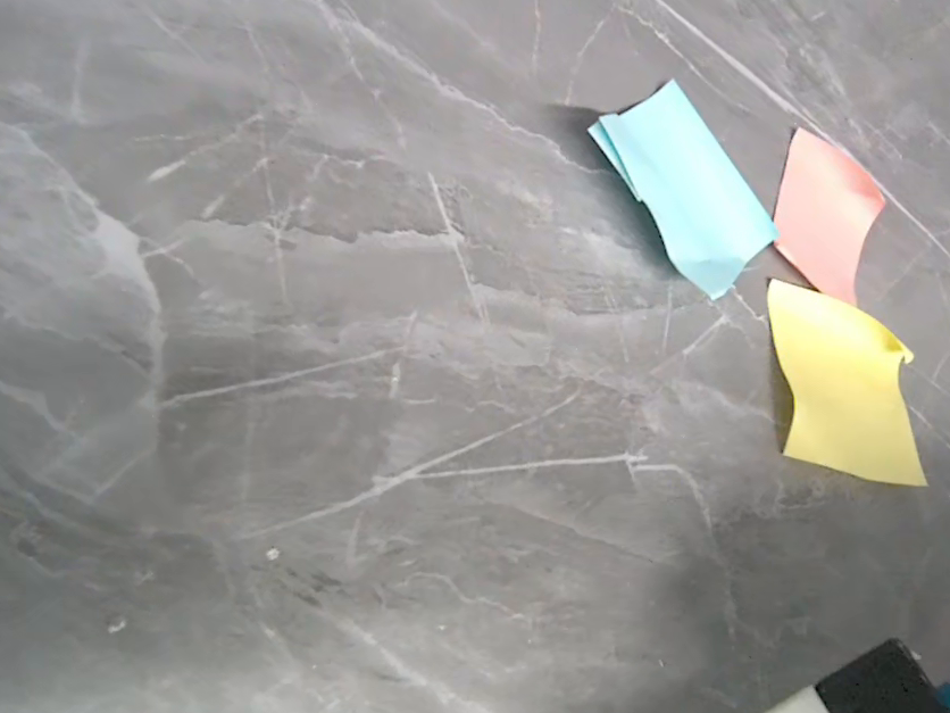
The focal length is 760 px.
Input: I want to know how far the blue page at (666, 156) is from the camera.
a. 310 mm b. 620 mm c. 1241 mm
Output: a
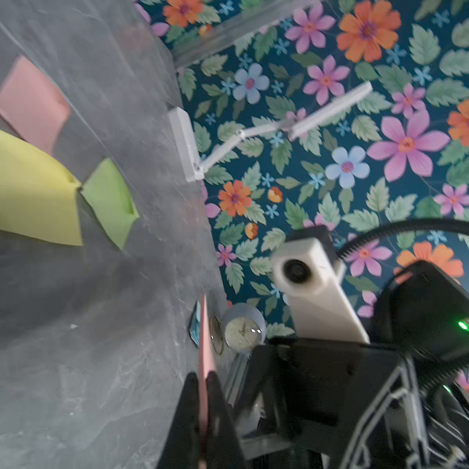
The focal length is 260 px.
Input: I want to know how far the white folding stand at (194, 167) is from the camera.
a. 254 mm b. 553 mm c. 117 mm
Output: b
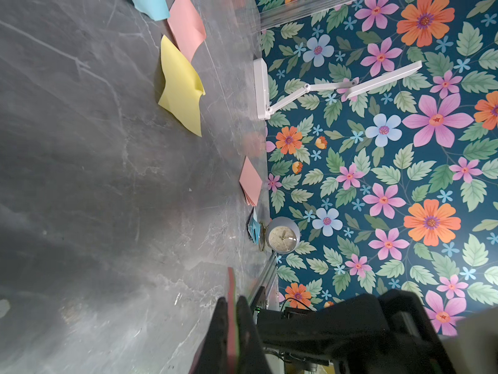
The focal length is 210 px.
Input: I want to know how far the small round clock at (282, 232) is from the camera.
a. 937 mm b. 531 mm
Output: b
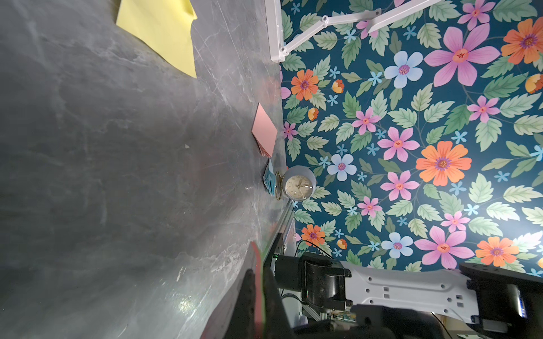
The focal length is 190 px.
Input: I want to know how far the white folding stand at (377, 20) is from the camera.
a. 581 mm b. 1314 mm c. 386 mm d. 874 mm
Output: c
